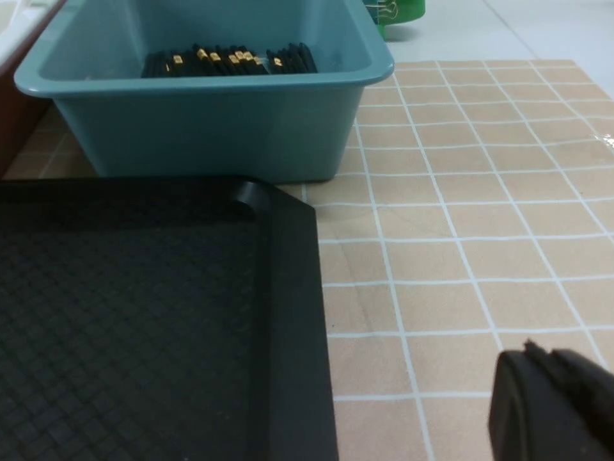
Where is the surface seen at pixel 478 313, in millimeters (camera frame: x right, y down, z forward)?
(94, 45, 315)

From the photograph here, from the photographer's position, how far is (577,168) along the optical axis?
0.427 m

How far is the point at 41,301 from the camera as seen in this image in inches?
12.73

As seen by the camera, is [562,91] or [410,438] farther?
[562,91]

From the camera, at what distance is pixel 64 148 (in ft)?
1.499

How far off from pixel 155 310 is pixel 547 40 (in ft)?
1.739

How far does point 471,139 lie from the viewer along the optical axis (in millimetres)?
464

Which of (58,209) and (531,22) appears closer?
(58,209)

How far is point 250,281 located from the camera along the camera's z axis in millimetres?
334

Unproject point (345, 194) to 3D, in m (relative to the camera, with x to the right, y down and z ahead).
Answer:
(0.027, -0.026, 0.408)

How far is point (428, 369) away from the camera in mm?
286

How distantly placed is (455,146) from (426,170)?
1.79 inches

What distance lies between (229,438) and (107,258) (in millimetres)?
150

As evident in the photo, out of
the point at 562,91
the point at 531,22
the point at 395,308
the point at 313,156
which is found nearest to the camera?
the point at 395,308

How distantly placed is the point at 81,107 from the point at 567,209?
12.44 inches

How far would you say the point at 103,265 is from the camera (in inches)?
13.66

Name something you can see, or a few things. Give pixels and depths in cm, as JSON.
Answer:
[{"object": "brown table", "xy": [512, 212], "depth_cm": 38.7}, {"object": "pale floor", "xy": [608, 39], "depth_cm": 62.9}]

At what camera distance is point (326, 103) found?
356 mm
